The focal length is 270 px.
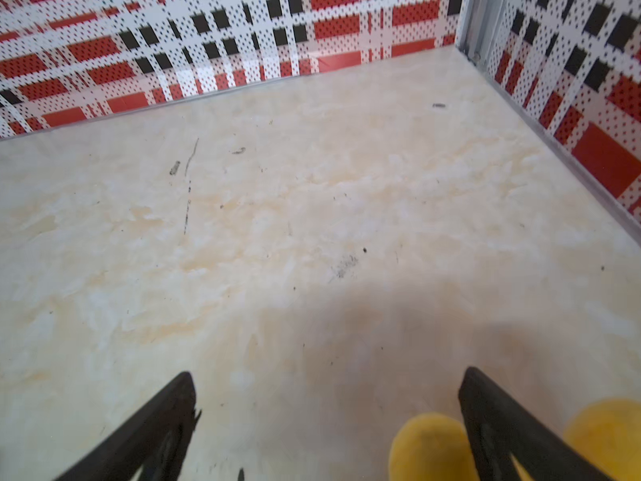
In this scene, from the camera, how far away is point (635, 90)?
0.222 meters

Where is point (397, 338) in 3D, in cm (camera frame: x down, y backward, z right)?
(5.9, -17.4, 5.0)

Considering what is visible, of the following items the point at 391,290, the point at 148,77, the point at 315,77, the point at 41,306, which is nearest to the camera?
the point at 391,290

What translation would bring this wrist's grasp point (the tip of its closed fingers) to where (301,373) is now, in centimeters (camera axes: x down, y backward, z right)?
(3.0, -7.6, -1.2)

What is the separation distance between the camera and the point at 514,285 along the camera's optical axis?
18.0cm

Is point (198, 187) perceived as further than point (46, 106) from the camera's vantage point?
No

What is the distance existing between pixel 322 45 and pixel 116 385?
45.8 cm

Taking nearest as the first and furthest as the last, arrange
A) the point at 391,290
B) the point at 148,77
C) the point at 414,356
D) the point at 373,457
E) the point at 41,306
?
the point at 373,457 < the point at 414,356 < the point at 391,290 < the point at 41,306 < the point at 148,77

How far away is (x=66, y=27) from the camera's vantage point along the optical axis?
37.7 cm

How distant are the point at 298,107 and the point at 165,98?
0.266 meters

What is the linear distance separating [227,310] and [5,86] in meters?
0.551

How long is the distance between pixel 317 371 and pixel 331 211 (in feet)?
0.408

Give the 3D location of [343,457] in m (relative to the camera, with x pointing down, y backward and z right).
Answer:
(0.108, -0.146, 0.012)

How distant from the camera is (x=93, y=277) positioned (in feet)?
0.792

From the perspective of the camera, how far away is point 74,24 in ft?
1.230

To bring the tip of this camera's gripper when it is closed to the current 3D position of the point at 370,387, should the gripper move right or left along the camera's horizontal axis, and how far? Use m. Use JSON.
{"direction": "right", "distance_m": 0.030}

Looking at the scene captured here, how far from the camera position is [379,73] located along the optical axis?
0.361m

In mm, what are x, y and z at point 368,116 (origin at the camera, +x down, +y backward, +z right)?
(-137, -313, 57)

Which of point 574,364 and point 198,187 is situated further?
point 198,187

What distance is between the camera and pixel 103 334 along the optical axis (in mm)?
208

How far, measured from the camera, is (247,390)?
171 mm

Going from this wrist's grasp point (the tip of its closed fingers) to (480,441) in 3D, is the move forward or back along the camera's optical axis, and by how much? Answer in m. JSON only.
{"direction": "back", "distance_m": 0.021}

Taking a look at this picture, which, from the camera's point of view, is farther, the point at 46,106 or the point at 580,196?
the point at 46,106

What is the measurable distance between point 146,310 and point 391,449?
19.4cm

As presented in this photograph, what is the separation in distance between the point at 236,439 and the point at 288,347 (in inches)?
2.14

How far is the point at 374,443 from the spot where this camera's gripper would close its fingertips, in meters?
0.080

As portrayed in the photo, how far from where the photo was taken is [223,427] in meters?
0.162
